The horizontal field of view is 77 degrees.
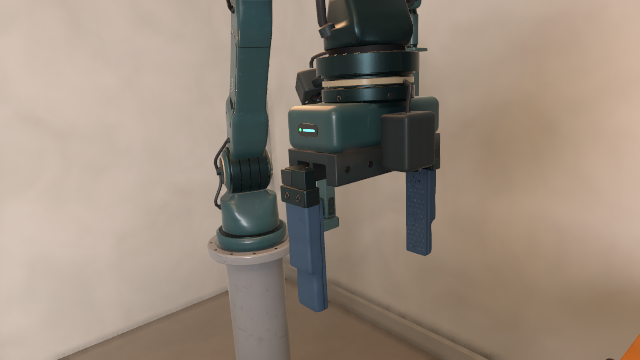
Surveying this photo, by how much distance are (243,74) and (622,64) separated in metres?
1.136

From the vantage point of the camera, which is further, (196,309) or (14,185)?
(196,309)

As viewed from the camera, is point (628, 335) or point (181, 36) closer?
point (628, 335)

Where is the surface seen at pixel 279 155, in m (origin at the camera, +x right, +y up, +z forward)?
(-0.251, 0.152, 2.516)

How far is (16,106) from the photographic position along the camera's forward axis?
1.688 metres

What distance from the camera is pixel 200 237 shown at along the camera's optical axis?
91.74 inches

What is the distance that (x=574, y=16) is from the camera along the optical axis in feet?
4.011

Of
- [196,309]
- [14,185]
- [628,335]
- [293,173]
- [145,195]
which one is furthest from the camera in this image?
[196,309]

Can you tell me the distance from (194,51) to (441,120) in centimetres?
134.4

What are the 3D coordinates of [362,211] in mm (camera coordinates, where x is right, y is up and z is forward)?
(216, -160, 2062)

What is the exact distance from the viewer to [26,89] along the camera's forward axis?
170.2 cm

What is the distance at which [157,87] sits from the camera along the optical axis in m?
2.054

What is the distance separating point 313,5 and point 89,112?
118.8 cm

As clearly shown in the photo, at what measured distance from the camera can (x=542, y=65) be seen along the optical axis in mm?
1313

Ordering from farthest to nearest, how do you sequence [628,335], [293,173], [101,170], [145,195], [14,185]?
[145,195] > [101,170] > [14,185] > [628,335] > [293,173]

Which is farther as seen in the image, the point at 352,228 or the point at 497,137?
the point at 352,228

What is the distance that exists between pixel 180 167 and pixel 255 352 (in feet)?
5.164

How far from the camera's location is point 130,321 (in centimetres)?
213.1

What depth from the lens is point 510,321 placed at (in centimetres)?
156.8

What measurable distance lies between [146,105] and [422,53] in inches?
53.08

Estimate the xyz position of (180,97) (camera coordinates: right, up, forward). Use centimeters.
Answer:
(-73.5, 43.5, 213.9)

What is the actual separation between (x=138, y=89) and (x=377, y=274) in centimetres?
150.6

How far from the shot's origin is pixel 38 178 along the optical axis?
1.774 m
